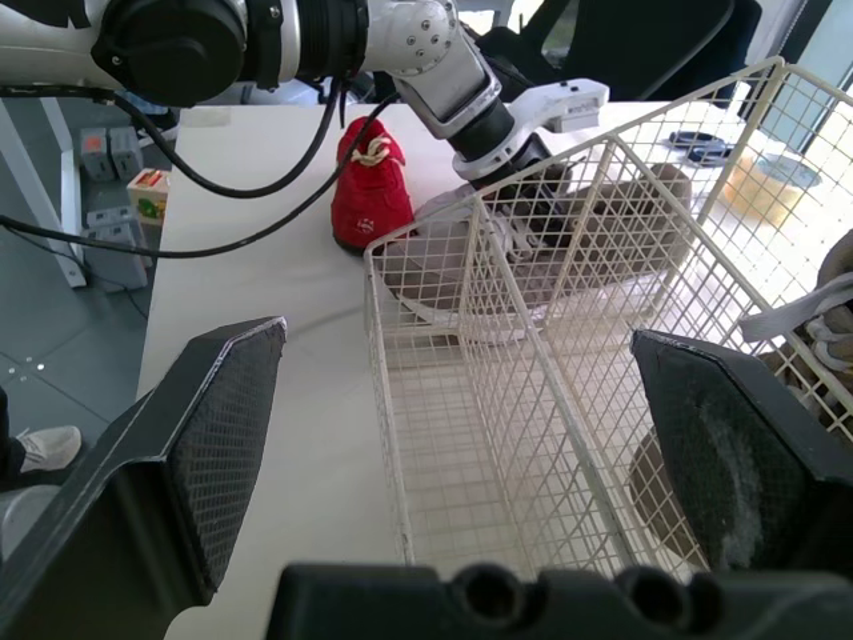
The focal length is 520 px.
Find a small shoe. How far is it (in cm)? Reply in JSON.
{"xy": [51, 450], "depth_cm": 94.9}
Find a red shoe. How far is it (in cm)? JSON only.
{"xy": [371, 206], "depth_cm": 44.4}
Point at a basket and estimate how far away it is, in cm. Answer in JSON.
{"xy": [467, 387], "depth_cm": 37.4}
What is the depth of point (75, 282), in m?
1.226
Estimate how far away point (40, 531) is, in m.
0.052
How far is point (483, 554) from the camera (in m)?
0.291
